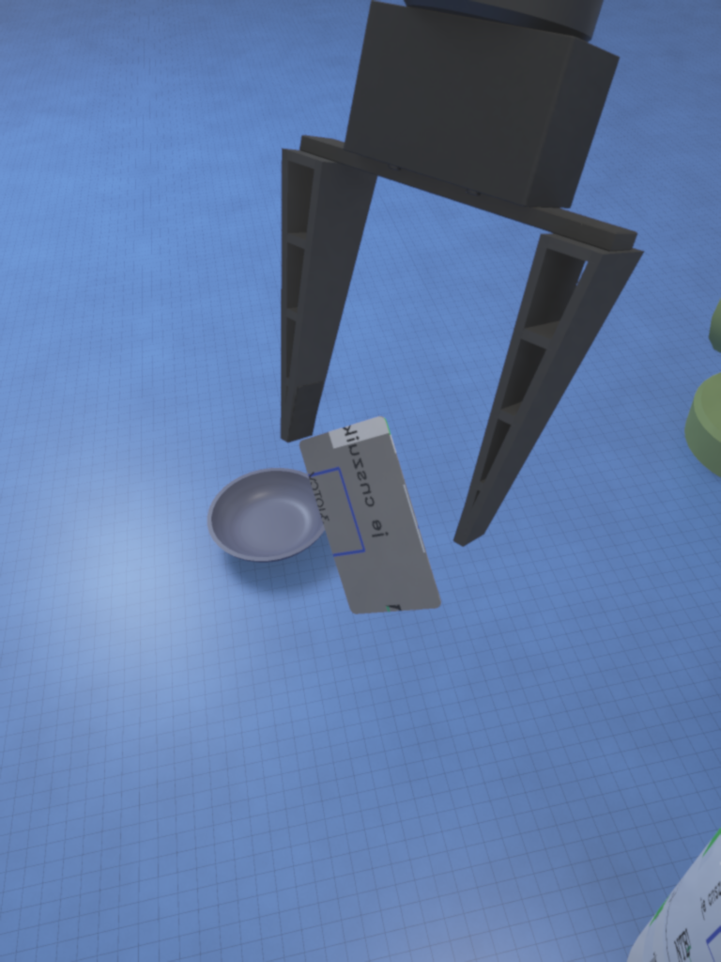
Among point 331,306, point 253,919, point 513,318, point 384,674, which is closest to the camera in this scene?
point 331,306

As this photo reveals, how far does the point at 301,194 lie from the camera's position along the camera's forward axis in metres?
0.306

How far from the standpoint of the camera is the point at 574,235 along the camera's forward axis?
0.787 feet

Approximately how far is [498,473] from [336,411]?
34.4 cm

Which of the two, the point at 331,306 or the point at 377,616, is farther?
the point at 377,616

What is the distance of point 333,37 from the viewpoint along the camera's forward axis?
131.1 cm

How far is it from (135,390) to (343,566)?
361 millimetres

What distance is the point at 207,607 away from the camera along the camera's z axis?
18.99 inches

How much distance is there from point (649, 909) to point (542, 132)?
33.5cm

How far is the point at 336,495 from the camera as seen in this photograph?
13.65 inches

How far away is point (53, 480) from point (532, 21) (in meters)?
0.470

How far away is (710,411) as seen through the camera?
0.533 metres

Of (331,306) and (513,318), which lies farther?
(513,318)

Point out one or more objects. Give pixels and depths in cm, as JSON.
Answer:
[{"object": "card", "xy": [370, 519], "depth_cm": 33.7}]

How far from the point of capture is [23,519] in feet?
1.789

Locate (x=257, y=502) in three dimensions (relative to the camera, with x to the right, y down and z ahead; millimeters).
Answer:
(-73, 15, 538)

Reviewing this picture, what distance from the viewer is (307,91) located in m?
1.129

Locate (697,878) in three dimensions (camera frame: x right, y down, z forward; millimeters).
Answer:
(110, 130, 247)
